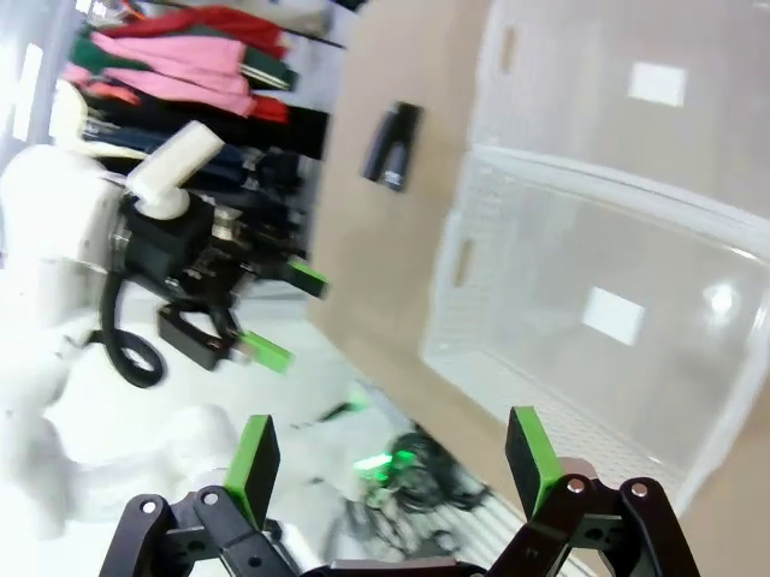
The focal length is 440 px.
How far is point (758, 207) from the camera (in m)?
0.233
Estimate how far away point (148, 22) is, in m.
1.170
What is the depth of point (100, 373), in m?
1.395
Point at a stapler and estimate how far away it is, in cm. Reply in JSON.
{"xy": [392, 147], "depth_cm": 54.9}
